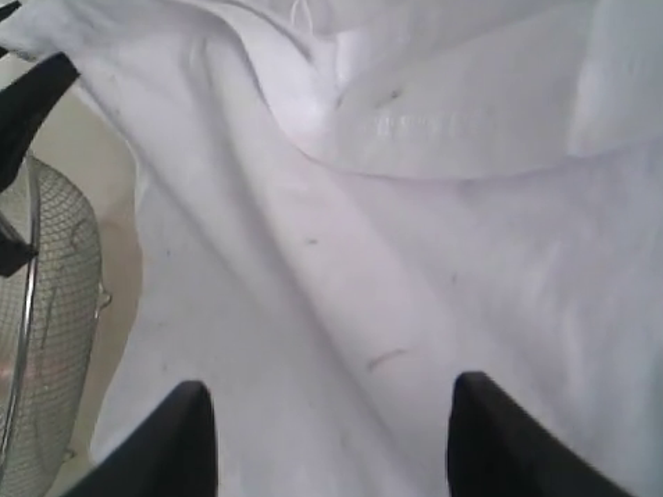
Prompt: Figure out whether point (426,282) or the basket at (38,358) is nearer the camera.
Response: point (426,282)

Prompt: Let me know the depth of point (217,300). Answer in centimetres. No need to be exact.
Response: 34 centimetres

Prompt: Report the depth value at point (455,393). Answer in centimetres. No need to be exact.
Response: 11 centimetres

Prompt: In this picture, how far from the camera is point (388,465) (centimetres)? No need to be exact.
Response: 23 centimetres

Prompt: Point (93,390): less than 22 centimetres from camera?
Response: no

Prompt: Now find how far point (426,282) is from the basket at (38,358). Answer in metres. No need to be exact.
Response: 0.33 metres

